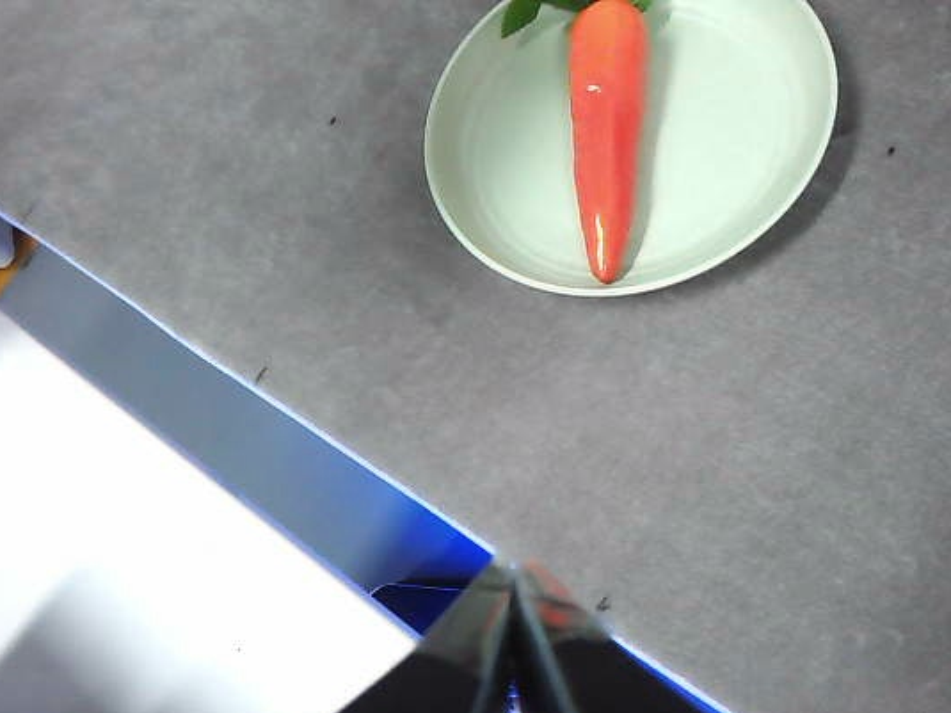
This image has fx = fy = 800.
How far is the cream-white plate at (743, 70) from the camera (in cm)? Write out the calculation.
Real span ≈ 19.6 cm
Opposite edges: (425, 148), (823, 148)
Apparent span = 823 − 425 = 398 px
Distance = focal length × real span ÷ apparent span = 800 × 19.6 ÷ 398 = 39.4 cm
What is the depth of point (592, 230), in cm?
37.5
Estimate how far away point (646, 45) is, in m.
0.40
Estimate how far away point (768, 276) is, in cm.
37.1
